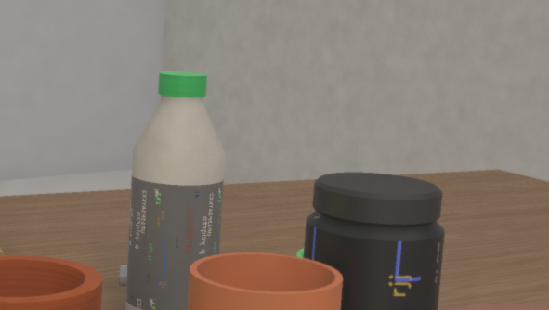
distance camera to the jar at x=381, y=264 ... 47.0 cm
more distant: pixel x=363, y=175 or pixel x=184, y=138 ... pixel x=184, y=138
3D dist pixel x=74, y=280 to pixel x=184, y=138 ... 10.6 cm
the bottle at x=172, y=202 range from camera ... 63.3 cm
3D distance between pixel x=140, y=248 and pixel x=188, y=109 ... 9.0 cm
